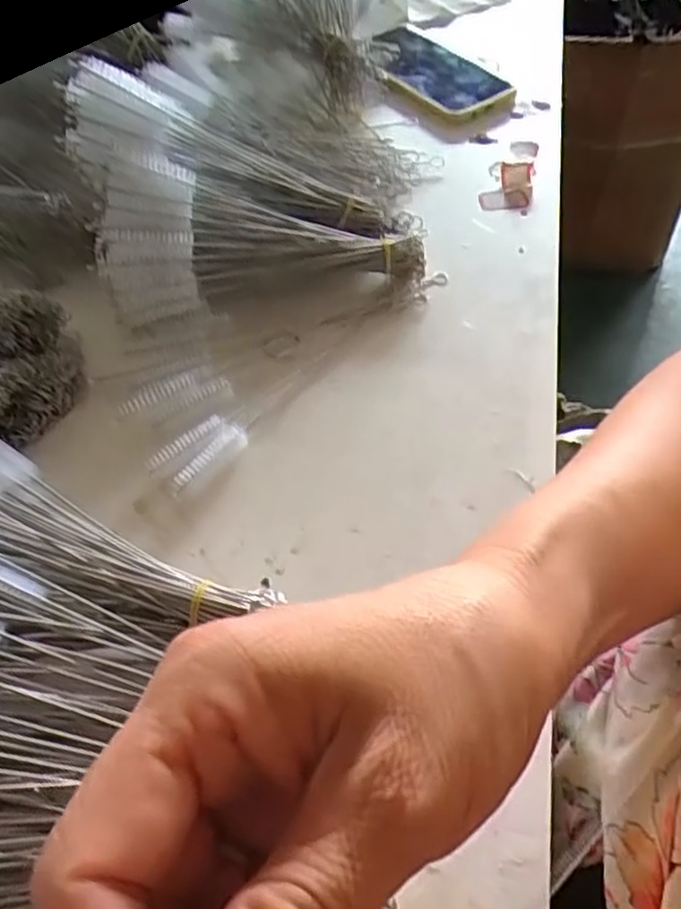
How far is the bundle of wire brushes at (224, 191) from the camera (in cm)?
44.8
